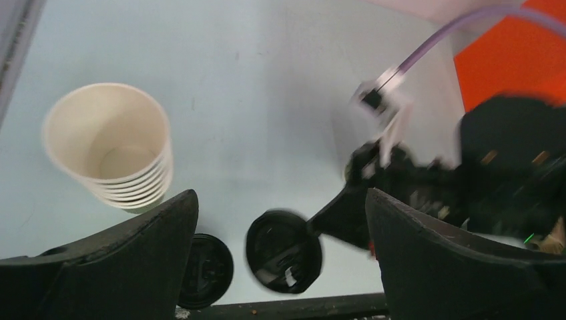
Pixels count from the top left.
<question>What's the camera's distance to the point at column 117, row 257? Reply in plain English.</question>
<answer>The camera sees the point at column 117, row 257 at a depth of 3.0 in.</answer>
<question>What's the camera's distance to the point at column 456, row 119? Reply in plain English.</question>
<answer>The camera sees the point at column 456, row 119 at a depth of 27.9 in.</answer>
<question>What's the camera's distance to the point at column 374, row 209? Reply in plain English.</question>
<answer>The camera sees the point at column 374, row 209 at a depth of 5.3 in.</answer>
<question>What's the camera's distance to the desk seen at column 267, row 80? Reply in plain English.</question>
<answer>The camera sees the desk seen at column 267, row 80 at a depth of 22.0 in.</answer>
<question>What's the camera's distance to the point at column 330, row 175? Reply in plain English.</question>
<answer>The camera sees the point at column 330, row 175 at a depth of 20.9 in.</answer>
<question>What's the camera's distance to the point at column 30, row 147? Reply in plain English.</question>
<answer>The camera sees the point at column 30, row 147 at a depth of 15.2 in.</answer>
